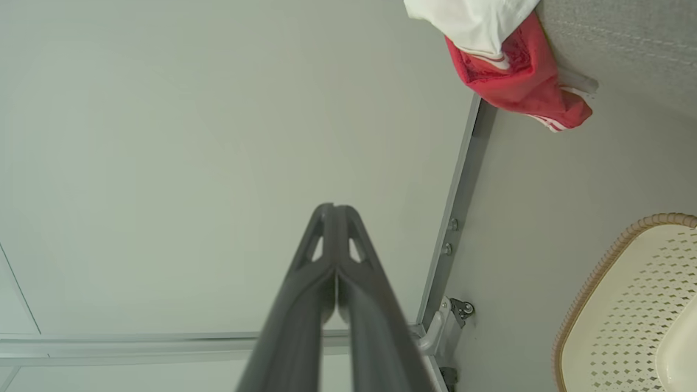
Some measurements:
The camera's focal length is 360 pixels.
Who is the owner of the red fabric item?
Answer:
The photo cannot tell.
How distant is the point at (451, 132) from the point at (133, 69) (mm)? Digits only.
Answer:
713
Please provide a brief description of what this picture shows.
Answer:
A grey two-fingered gripper is positioned before a large pale panel, with red and white fabric, some grey fabric and a cream perforated container with a brown rim nearby.
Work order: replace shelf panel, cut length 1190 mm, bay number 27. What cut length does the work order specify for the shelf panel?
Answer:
The specified cut length is 1190 mm.
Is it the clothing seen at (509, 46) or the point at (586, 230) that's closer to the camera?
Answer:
clothing seen at (509, 46)
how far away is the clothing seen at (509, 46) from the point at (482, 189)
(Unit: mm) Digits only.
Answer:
690
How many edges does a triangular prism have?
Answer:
Nine edges.
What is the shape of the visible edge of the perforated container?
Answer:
Its visible edge is curved and rounded.
